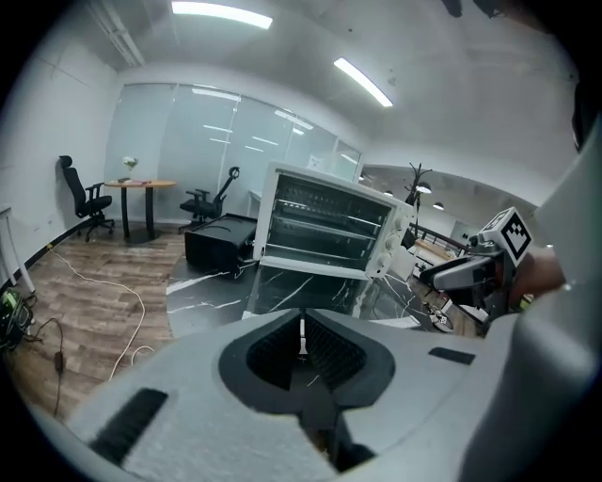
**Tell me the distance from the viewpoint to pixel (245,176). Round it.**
~2.3 m

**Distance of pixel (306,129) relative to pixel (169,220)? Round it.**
~3.1 m

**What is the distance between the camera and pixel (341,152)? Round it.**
~3.1 m

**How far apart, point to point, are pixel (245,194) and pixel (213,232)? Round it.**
~2.4 m

